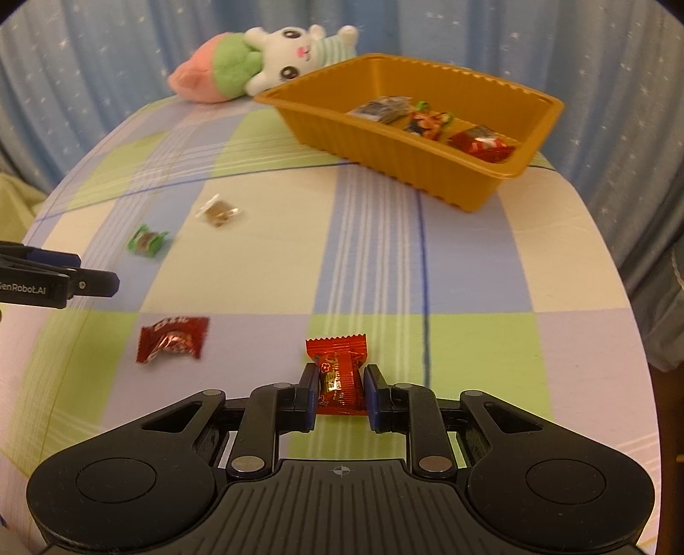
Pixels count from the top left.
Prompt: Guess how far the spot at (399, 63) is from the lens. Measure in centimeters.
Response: 33.7

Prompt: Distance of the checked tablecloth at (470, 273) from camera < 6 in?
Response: no

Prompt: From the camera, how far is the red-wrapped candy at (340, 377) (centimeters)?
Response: 14.2

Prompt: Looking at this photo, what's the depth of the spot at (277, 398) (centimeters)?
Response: 8.7

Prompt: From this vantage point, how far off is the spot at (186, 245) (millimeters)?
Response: 263

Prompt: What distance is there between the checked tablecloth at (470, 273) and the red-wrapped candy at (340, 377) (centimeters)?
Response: 12.6

